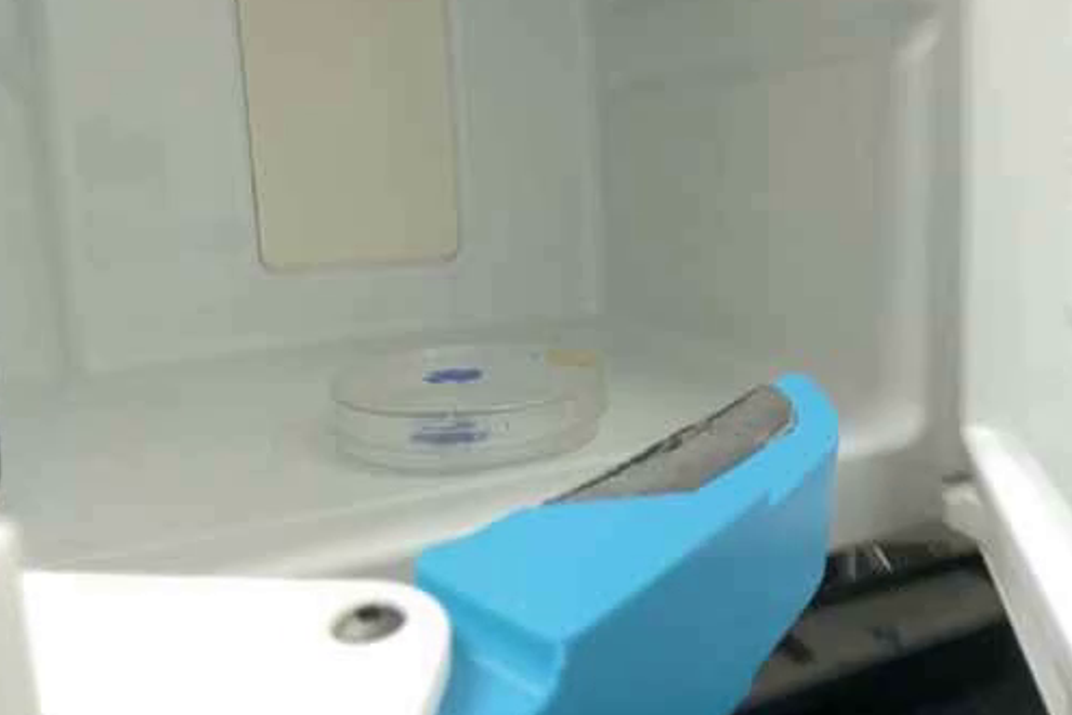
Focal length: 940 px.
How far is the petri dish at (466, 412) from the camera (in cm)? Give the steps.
Actual size ~ 10.0 cm
Edge pixels: (336, 407), (605, 407)
Size in the image = 605 - 336 = 269 px
Distance = focal length * actual size / size in the image = 940 * 10.0 / 269 = 34.9 cm
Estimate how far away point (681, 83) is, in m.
0.461
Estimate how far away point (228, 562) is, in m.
0.240
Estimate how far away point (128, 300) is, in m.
0.456
